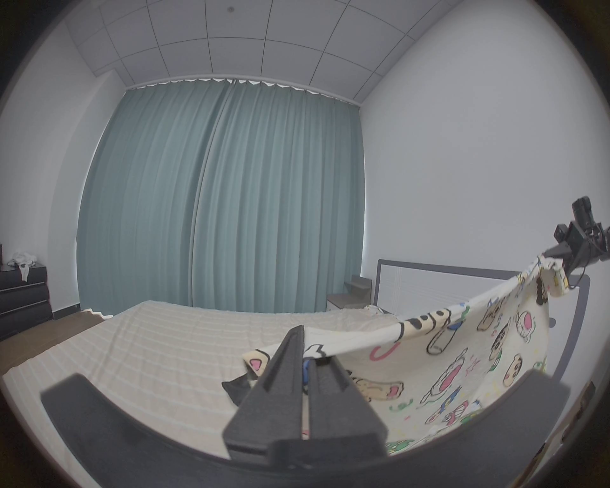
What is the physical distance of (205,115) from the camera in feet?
4.237

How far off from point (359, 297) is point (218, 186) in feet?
5.605

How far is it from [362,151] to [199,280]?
221.8 centimetres

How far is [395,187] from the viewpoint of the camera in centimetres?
127.5

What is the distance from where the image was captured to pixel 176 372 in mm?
418

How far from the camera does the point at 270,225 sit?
4.828 ft

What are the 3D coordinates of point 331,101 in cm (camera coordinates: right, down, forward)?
(35.4, -183.3, 169.0)

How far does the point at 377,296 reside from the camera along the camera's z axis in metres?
1.358

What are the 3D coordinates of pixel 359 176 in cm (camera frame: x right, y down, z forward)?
(63.3, -77.7, 174.4)

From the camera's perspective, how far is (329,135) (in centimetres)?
165.8

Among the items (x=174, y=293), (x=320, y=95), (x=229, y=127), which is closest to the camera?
(x=174, y=293)

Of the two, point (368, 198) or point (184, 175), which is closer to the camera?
point (184, 175)

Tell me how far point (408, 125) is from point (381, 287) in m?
1.421

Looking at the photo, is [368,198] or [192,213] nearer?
[192,213]

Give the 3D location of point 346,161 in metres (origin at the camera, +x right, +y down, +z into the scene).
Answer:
(0.478, -0.928, 1.706)

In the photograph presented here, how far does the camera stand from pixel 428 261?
0.921 metres

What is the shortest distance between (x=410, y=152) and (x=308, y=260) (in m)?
1.310

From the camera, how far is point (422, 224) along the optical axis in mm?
989

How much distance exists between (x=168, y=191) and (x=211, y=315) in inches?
46.71

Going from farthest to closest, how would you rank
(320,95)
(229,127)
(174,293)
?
(320,95), (229,127), (174,293)

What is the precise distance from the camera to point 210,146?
1312 millimetres

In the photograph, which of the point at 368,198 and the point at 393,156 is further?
the point at 368,198

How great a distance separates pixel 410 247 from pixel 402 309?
1.528 ft
